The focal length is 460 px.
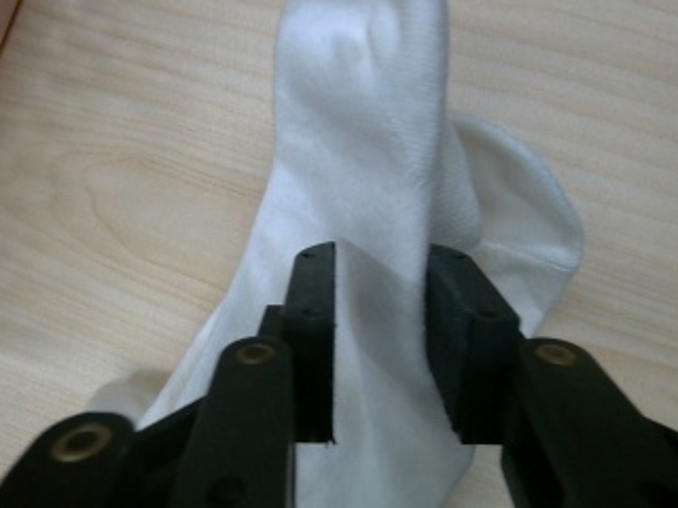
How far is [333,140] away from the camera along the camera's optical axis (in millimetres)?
108

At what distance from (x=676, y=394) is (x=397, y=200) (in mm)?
115

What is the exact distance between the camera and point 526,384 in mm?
66

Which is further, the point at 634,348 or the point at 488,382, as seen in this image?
the point at 634,348

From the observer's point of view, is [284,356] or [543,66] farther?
[543,66]

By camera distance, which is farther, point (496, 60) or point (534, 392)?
point (496, 60)

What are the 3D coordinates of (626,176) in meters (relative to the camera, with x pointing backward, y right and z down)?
(-0.144, 0.090, -0.024)

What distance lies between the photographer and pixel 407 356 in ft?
0.336

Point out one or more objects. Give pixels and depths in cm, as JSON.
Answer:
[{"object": "sock", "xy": [367, 117], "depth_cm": 9.3}]

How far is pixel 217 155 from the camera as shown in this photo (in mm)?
153

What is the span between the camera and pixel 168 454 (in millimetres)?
63

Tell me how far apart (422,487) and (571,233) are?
0.250ft

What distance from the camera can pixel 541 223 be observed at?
127mm

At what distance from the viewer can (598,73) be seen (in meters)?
0.147

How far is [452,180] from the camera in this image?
0.115m

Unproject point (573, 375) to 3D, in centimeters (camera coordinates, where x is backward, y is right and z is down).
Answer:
(-6.6, 3.4, 1.8)

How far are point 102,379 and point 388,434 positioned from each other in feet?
0.317

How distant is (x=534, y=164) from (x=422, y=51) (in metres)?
0.053
